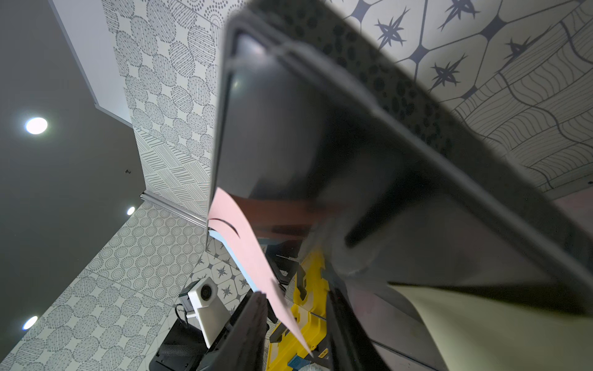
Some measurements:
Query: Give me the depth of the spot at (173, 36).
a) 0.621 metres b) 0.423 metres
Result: b
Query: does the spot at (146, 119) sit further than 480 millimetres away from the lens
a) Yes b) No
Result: a
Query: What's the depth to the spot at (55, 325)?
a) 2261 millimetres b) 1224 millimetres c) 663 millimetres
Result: c
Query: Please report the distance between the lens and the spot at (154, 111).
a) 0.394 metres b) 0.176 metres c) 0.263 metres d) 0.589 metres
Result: d
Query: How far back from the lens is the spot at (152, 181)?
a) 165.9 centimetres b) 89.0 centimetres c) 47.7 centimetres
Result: b
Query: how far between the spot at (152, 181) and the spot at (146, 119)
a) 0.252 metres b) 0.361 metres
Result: b
